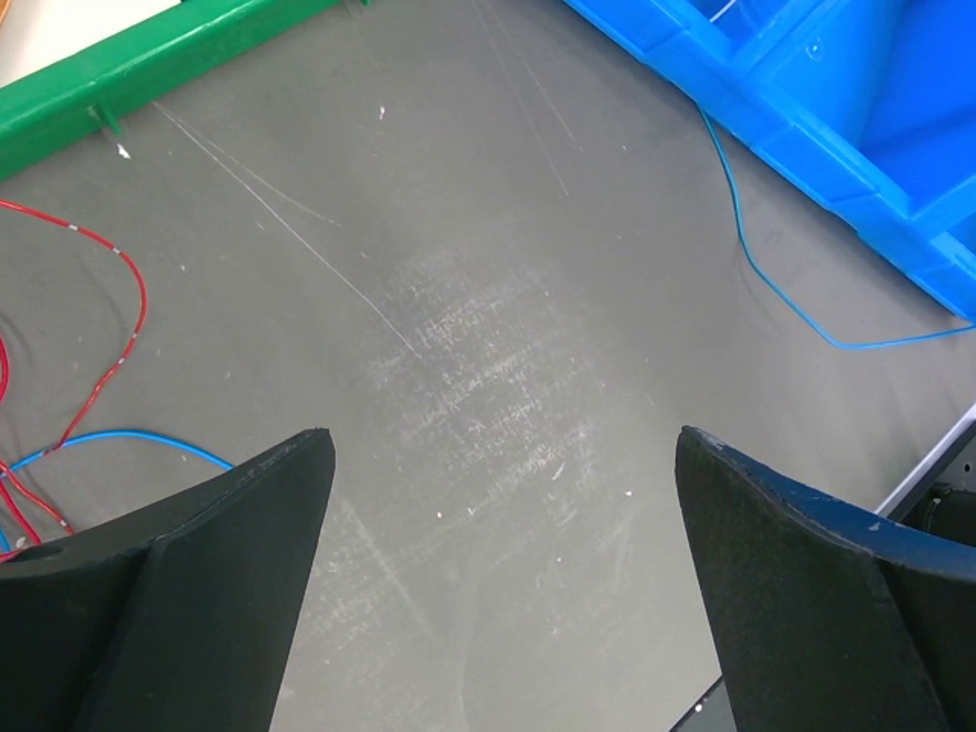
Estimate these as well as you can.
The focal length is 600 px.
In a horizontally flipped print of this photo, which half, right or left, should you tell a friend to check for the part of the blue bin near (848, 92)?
Left
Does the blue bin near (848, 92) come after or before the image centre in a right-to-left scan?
Before
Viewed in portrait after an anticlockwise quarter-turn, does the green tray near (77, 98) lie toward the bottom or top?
Bottom
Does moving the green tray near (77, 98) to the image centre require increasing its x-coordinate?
Yes
